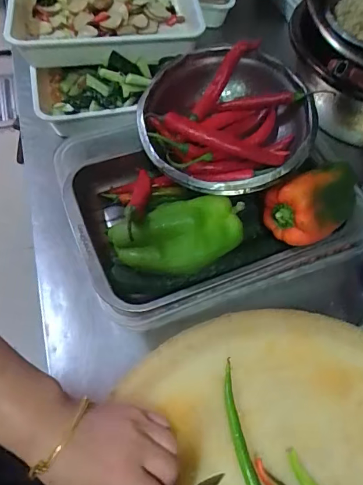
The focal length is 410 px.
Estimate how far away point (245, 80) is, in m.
0.45
